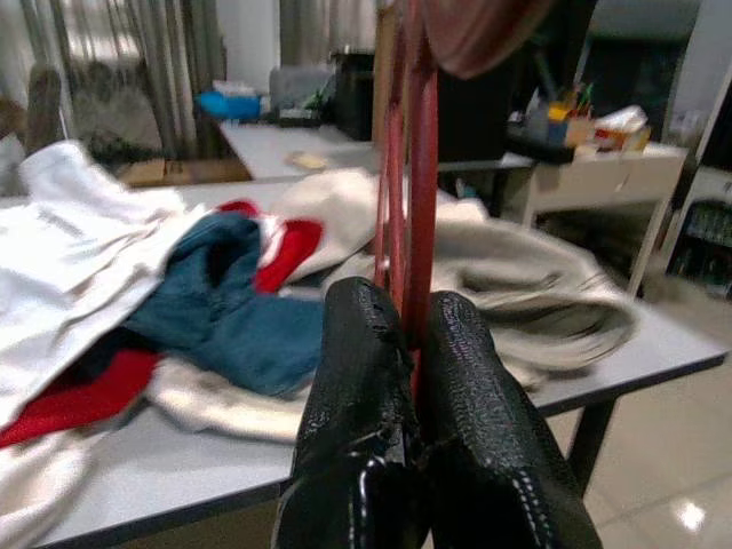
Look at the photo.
Q1. Is the camera more than 200 millimetres away from point <291, 255>? Answer yes or no.
A1. yes

Q2. How far does the camera sit from point <572, 95>? A rough figure will do.
A2. 1156 millimetres

Q3. Need the camera-distance difference: point <64, 196> minus point <172, 432>. A rough figure will do.
A3. 68 millimetres

Q4. What is the distance between point <172, 432> and point <572, 95>, measured point to point? A rough figure will do.
A4. 1188 millimetres

Q5. Determine the distance from point <175, 423> to point <291, 255>. A rough figure will do.
A5. 215 millimetres

